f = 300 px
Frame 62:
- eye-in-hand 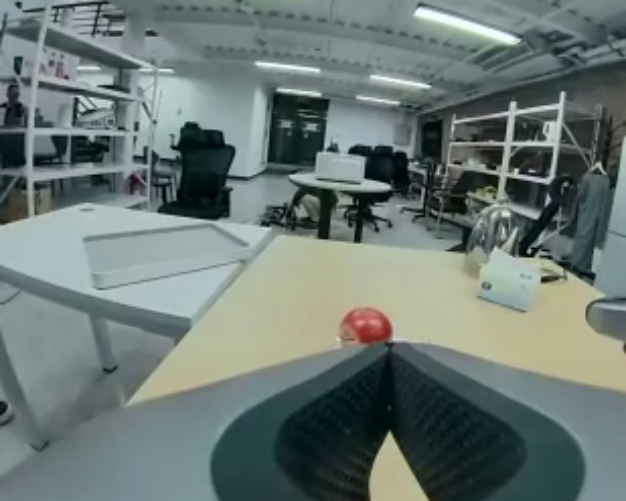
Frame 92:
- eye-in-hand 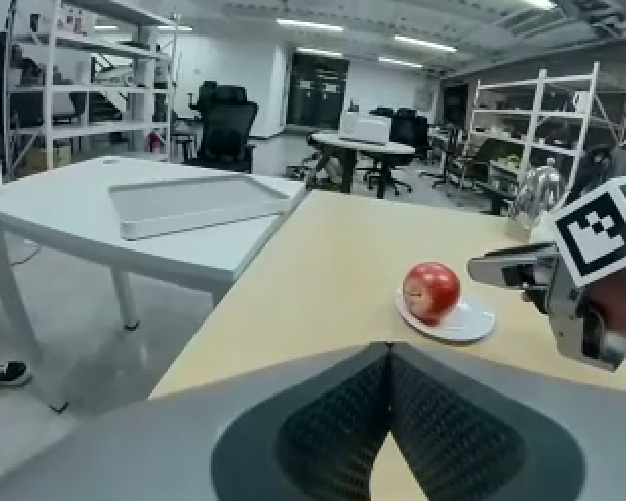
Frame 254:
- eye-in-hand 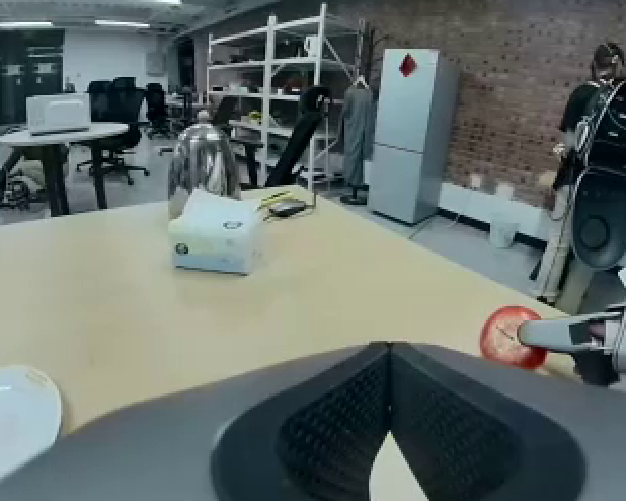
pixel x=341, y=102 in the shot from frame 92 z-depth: 17.1 ft
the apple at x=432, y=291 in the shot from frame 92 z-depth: 1.2 ft
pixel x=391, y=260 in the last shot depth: 1.9 ft
